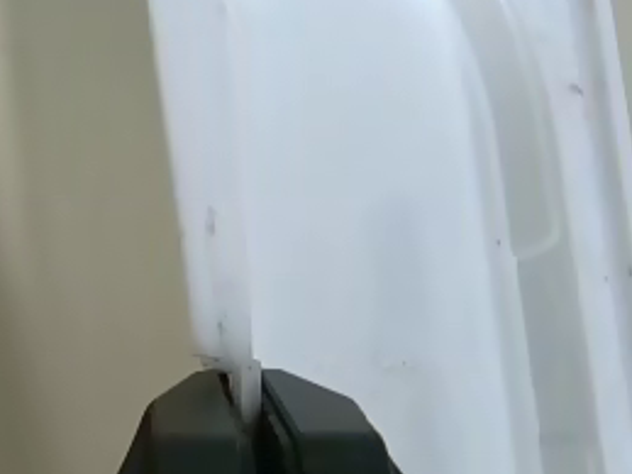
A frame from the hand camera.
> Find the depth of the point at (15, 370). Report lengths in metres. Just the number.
0.171
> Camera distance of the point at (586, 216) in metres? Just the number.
0.163
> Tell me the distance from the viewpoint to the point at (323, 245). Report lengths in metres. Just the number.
0.137
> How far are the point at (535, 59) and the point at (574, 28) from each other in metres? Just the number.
0.013
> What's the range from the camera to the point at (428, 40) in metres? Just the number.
0.167
